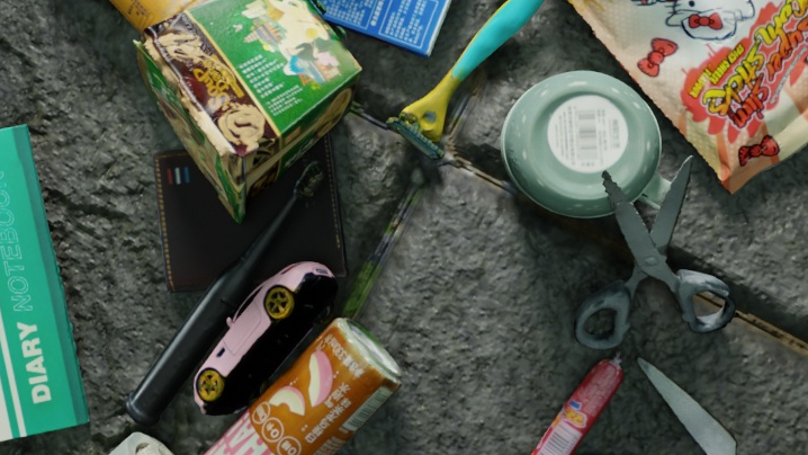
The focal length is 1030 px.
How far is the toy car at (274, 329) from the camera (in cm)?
65.6
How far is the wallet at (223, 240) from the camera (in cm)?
68.7
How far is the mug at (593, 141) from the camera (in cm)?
60.1
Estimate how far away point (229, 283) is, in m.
0.65
